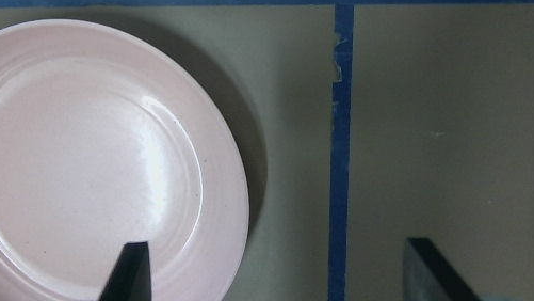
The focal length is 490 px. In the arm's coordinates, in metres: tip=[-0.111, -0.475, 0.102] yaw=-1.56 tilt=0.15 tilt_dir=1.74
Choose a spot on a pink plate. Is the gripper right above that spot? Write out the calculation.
Pink plate: at (66, 143)
Where the gripper would land: (290, 153)
Gap right in the image ≈ -0.133 m
Gap up in the image ≈ 0.004 m
Image right, in the arm's axes = (cos(yaw), sin(yaw)) = (cos(-1.56), sin(-1.56)) = (0.011, -1.000)
Image up, in the arm's axes = (-sin(yaw), cos(yaw)) = (1.000, 0.011)
Move = gap right × image right + gap up × image up = -0.133 × (0.011, -1.000) + 0.004 × (1.000, 0.011) = (0.003, 0.133) m
Target = tip + move = (-0.111, -0.475) + (0.003, 0.133) = (-0.108, -0.342) m
Distance to move = √(0.003² + 0.133²) = 0.133 m
Lined up (within 0.02 m)? 0.133 ≥ 0.02, so no
